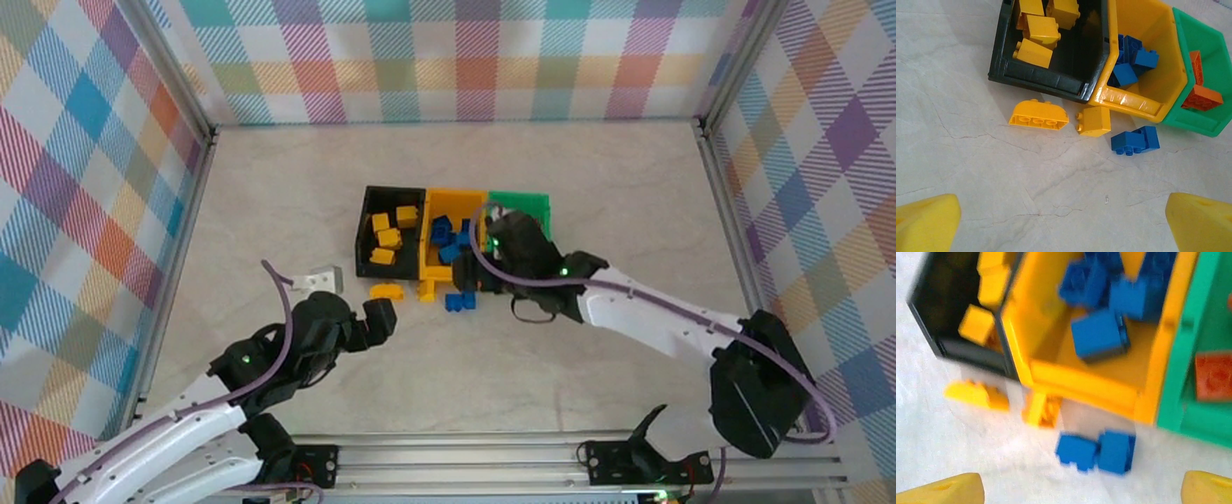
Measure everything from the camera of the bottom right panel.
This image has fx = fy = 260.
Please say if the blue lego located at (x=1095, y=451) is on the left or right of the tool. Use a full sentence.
With the gripper as reference, the blue lego located at (x=1095, y=451) sits to the right.
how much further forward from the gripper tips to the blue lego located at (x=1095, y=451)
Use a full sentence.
The forward distance from the fingertips along the gripper's pointing direction to the blue lego located at (x=1095, y=451) is 8.7 centimetres.
